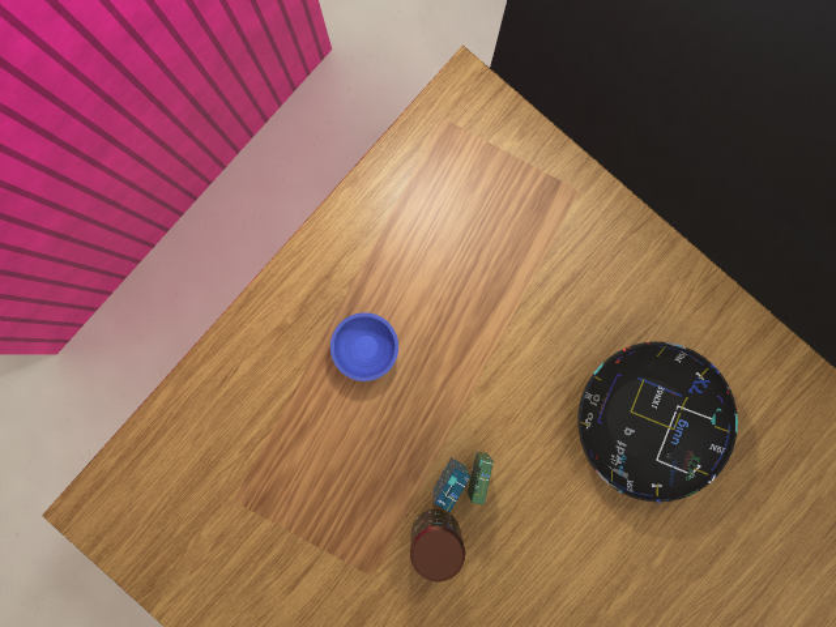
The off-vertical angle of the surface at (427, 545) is 90 deg.
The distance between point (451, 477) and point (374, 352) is 8.3 inches.
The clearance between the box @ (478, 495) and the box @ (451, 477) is 0.4 inches.
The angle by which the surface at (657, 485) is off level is 48 deg.
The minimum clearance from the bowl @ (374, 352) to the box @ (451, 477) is 5.6 inches.
